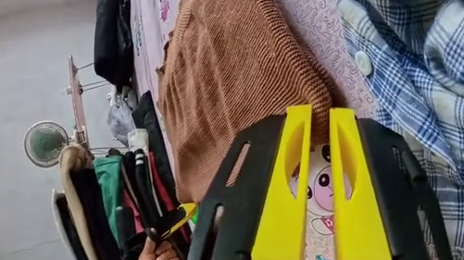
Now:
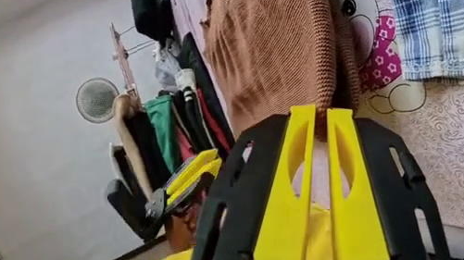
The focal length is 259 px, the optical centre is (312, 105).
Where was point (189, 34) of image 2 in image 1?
[148, 92]
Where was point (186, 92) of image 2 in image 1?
[138, 154]
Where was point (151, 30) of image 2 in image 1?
[109, 74]
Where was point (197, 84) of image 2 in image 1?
[150, 147]
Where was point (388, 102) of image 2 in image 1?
hidden
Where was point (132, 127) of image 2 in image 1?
[78, 183]
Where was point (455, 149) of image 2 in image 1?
out of view
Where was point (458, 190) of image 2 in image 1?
out of view
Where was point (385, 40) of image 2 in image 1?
hidden
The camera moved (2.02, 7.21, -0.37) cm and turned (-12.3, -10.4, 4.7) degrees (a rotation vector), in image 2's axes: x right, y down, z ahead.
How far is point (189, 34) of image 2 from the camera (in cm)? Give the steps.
Same point in image 1: (148, 92)
Lens distortion: too large to triangulate
Depth by eye ≈ 77.0 cm
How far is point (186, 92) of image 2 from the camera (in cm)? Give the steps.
Same point in image 1: (138, 154)
Lens distortion: too large to triangulate
Depth by eye ≈ 76.4 cm
